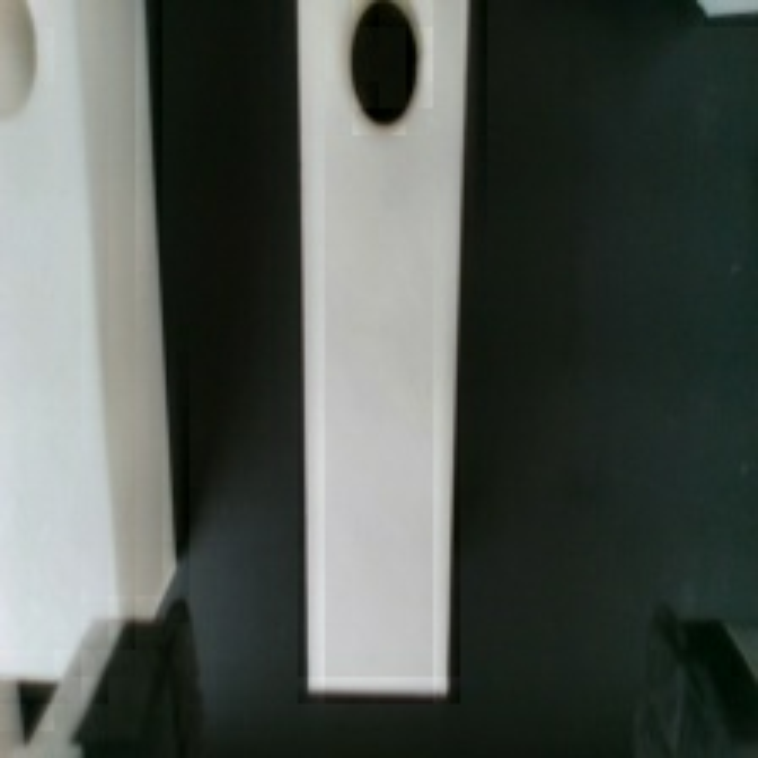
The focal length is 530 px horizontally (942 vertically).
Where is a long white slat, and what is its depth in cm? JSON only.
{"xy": [384, 407], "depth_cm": 10.9}
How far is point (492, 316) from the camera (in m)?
0.134
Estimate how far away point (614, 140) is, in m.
0.127
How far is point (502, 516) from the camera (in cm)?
14.2
